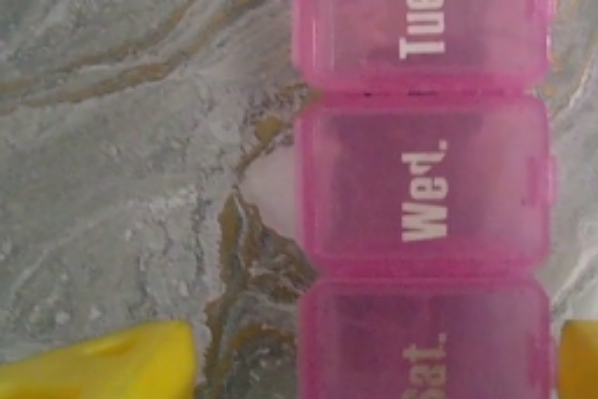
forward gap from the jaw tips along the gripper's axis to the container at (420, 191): 1.1 centimetres
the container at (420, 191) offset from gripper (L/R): 0.7 centimetres right
